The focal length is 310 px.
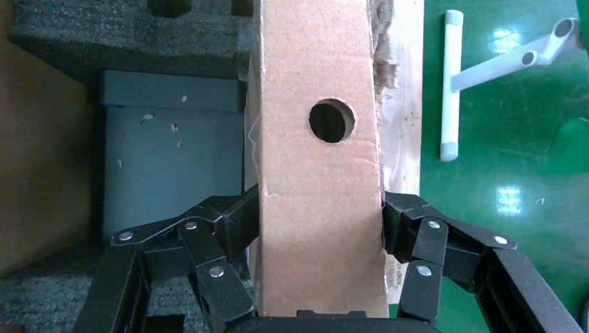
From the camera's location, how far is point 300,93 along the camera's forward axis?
134 millimetres

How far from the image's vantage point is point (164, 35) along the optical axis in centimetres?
30.2

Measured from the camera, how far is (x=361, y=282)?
12.7cm

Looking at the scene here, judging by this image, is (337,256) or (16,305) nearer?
(337,256)

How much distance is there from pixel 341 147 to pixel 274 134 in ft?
0.096

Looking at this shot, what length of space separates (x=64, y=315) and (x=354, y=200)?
305 millimetres

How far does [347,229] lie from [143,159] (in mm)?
330

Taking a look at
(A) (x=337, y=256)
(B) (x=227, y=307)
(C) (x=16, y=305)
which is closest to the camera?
(B) (x=227, y=307)

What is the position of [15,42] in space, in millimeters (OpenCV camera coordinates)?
(-252, -112, 281)

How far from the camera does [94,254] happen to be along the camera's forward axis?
347 mm

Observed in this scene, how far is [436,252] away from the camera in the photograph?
0.094 meters

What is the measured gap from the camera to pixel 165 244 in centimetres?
10.4

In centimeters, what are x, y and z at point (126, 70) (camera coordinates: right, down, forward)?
(-19.1, -10.9, 35.3)

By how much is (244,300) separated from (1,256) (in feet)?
1.064

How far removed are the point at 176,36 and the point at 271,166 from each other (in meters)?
0.240

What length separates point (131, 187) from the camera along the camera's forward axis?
1.249ft

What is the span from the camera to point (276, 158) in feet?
0.425

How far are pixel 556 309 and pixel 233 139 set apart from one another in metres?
0.364

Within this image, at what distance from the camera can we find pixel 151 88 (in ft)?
1.199

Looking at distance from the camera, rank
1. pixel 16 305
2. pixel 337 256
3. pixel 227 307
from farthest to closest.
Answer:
pixel 16 305 > pixel 337 256 > pixel 227 307

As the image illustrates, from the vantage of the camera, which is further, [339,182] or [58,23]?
[58,23]

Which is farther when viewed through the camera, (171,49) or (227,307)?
(171,49)

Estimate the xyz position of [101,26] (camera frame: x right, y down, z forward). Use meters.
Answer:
(-0.177, -0.128, 0.285)
